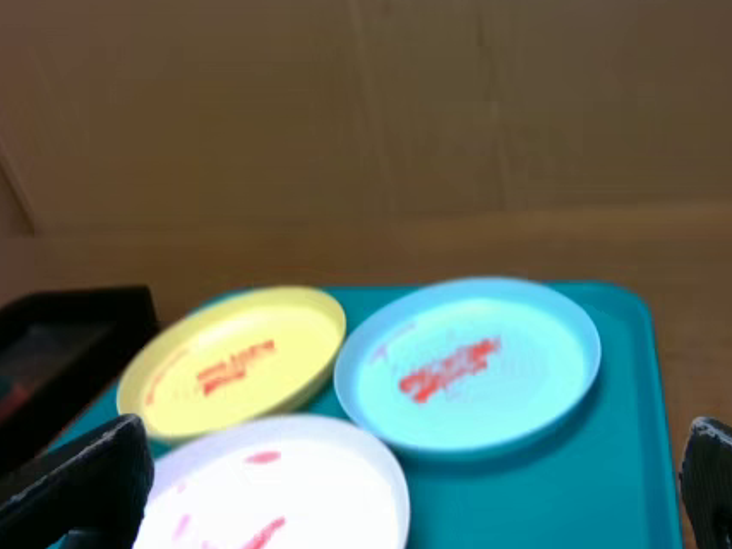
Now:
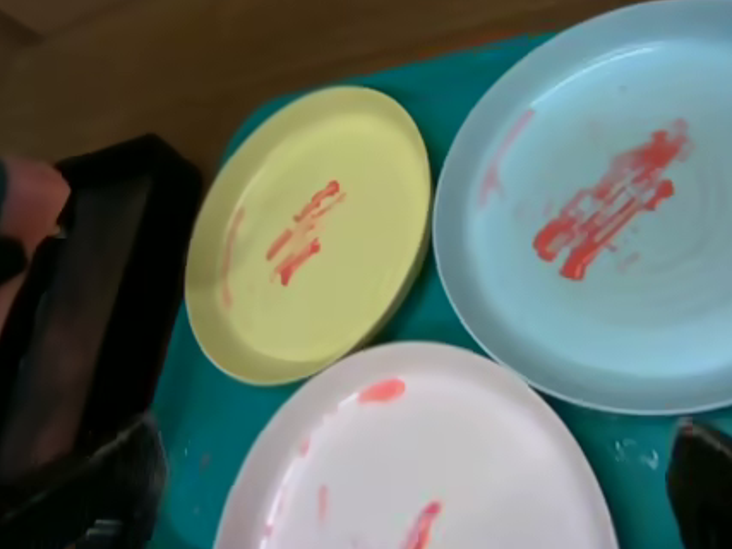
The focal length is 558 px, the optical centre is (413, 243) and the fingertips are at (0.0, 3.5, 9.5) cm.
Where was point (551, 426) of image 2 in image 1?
[389, 471]
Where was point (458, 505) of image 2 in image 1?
[300, 519]
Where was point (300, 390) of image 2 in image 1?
[199, 440]
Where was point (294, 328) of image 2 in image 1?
[201, 420]
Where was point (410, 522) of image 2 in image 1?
[256, 531]
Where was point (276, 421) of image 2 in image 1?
[170, 457]
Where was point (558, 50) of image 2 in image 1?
[432, 294]
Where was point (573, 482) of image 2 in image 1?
[393, 499]
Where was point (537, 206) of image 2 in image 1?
[406, 366]
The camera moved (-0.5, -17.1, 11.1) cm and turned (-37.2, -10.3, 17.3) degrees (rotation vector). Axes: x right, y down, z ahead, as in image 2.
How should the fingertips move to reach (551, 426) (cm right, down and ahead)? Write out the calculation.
Same point in image 1: (389, 471)
Lens distortion: small
With the camera's turn undone = (389, 471) rotated by (37.2, 10.3, -17.3) degrees = (503, 80)
Parallax in y = 80 - 426 = -346 px
Pixels from centre = 80 - 243 = -163 px
Depth = (focal length * move down - pixels from centre * move ahead) / parallax = (558 * (-17.1) - (-163) * 11.1) / (-346) = (-9541.8 - (-1809.3)) / (-346) = -7732.5 / (-346) = 22.3 cm
Right of the camera = (x - centre x) * depth / focal length = (551 - 413) * 22.3 / 558 = 5.5 cm
Down from the camera = (y - centre y) * depth / focal length = (426 - 243) * 22.3 / 558 = 7.3 cm
Offset = (right, down, depth) - fingertips = (5.5, 7.3, 22.3) - (0.0, 3.5, 9.5) = (5.5, 3.8, 12.8) cm
If I closed now, would that point be between the fingertips? no
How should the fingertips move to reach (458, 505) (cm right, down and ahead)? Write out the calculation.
Same point in image 1: (300, 519)
Lens distortion: small
With the camera's turn undone = (300, 519) rotated by (37.2, 10.3, -17.3) degrees = (435, 143)
Parallax in y = 143 - 505 = -362 px
Pixels from centre = 143 - 243 = -100 px
Depth = (focal length * move down - pixels from centre * move ahead) / parallax = (558 * (-17.1) - (-100) * 11.1) / (-362) = (-9541.8 - (-1110)) / (-362) = -8431.8 / (-362) = 23.3 cm
Right of the camera = (x - centre x) * depth / focal length = (458 - 413) * 23.3 / 558 = 1.9 cm
Down from the camera = (y - centre y) * depth / focal length = (505 - 243) * 23.3 / 558 = 10.9 cm
Offset = (right, down, depth) - fingertips = (1.9, 10.9, 23.3) - (0.0, 3.5, 9.5) = (1.9, 7.4, 13.8) cm
If I closed now, would that point be between the fingertips? no
